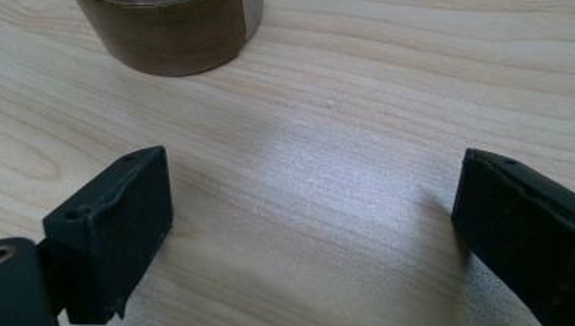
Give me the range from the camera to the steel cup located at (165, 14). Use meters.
Roughly 0.097 meters from the viewpoint.

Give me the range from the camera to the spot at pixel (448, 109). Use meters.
Roughly 0.118 meters from the viewpoint.

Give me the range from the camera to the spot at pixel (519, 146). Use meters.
Roughly 0.111 meters from the viewpoint.

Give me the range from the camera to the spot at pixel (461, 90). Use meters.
Roughly 0.121 meters from the viewpoint.

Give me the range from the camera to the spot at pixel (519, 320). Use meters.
Roughly 0.090 meters from the viewpoint.

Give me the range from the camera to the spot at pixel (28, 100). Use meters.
Roughly 0.118 meters from the viewpoint.

